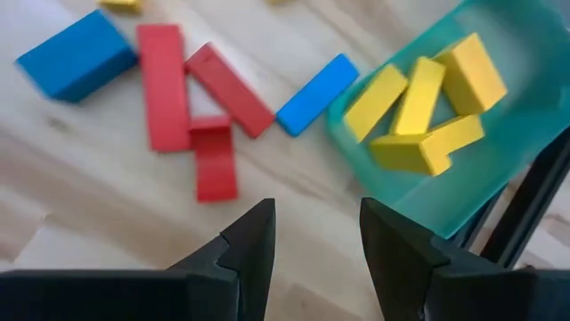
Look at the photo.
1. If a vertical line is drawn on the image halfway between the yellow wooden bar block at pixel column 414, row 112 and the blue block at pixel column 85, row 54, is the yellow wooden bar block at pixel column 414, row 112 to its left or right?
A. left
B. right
B
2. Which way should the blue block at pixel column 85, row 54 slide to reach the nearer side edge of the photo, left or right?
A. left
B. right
A
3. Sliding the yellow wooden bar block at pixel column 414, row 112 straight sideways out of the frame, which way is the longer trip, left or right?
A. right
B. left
B
